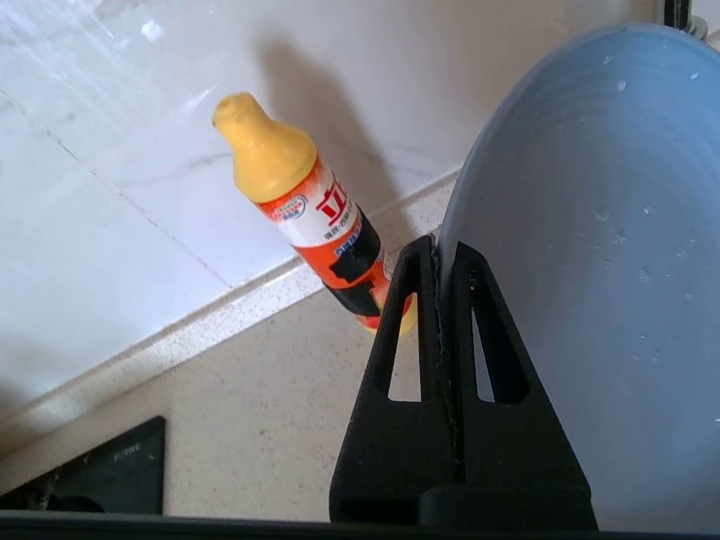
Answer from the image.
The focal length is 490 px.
Operator: I want to know how far the detergent bottle at (316, 205) is from the camera. (Unit: cm)
Robot: 35.2 centimetres
Operator: Which one is deeper in the image, the spot at (344, 164) or the spot at (27, 69)?
Robot: the spot at (344, 164)
Operator: How much farther from the camera is the spot at (369, 294) than the spot at (703, 164) (cm)?
Robot: 22.2 centimetres
Operator: How far off is the spot at (25, 454) from whoever took this picture (cm)?
Robot: 57.5 centimetres
Operator: How far back from the lens is the spot at (344, 384) (cm)?
Robot: 43.5 centimetres
Operator: Range to the spot at (105, 491) (cm)?
Robot: 48.4 centimetres
